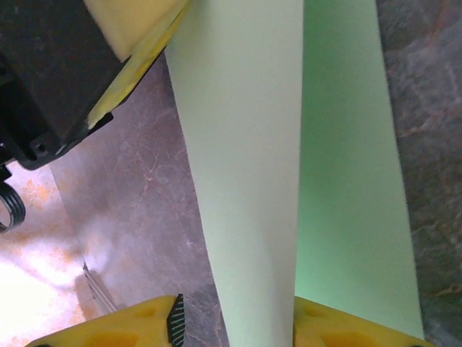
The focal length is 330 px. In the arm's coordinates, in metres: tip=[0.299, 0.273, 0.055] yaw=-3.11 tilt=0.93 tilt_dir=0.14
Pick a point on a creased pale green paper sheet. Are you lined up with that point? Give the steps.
Creased pale green paper sheet: pixel (355, 269)
Spot straight below the gripper: (315, 256)
Error right in the picture ~ 0.014 m
Error up in the picture ~ 0.005 m (as if seen from straight overhead; perspective puts the point's pixel below the landing spot)
Picture right, in the arm's axes = (cos(yaw), sin(yaw)) = (cos(-3.11), sin(-3.11)) = (-1.000, -0.032)
Picture up, in the arm's axes = (-sin(yaw), cos(yaw)) = (0.032, -1.000)
Move = error right * picture right + error up * picture up = 0.014 * (-1.000, -0.032) + 0.005 * (0.032, -1.000) = (-0.014, -0.005) m
Goal = tip + move = (0.299, 0.273) + (-0.014, -0.005) = (0.285, 0.268) m
Length of the move = sqrt((-0.014)**2 + (-0.005)**2) = 0.015 m
Lined up (within 0.02 m)? 0.015 < 0.02, so yes
